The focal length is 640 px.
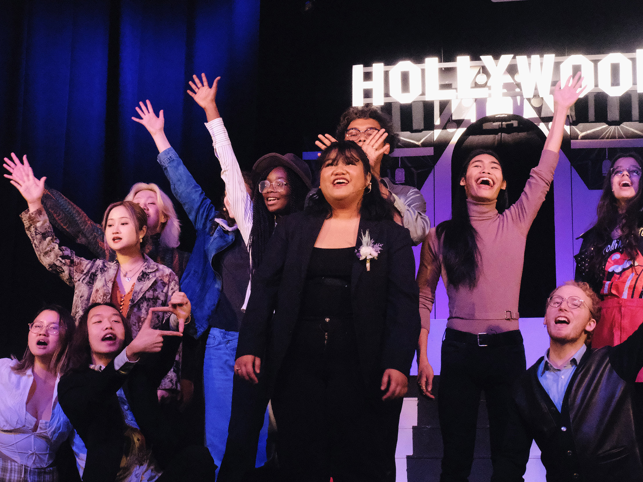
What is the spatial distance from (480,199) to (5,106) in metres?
2.91

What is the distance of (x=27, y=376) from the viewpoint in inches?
113

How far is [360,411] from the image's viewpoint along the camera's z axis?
83.1 inches

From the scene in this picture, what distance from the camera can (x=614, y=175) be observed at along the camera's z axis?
314 cm

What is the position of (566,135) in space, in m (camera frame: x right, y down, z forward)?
(1.81, -0.78, 4.69)

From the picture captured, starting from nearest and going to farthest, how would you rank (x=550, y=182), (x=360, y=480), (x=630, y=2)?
1. (x=360, y=480)
2. (x=550, y=182)
3. (x=630, y=2)

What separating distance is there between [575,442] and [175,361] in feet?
5.95

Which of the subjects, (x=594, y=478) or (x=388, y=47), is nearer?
(x=594, y=478)

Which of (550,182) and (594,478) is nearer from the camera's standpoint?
(594,478)

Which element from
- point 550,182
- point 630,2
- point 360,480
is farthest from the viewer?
point 630,2

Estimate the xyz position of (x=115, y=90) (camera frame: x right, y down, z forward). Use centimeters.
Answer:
(-133, -97, 416)

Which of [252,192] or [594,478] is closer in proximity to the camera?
[594,478]

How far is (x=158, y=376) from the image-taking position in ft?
8.33

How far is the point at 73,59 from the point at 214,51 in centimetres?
90

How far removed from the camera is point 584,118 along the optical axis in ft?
15.3

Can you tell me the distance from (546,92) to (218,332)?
3.04 m

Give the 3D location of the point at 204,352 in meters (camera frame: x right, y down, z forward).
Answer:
(-0.67, 0.63, 3.63)

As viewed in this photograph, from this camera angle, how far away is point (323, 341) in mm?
2145

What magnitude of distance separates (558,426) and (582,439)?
96 mm

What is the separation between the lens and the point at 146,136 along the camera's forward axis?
4195 mm

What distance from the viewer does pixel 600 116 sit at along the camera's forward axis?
4.66m

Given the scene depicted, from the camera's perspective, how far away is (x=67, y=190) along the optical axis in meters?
3.99

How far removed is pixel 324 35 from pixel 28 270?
8.52ft
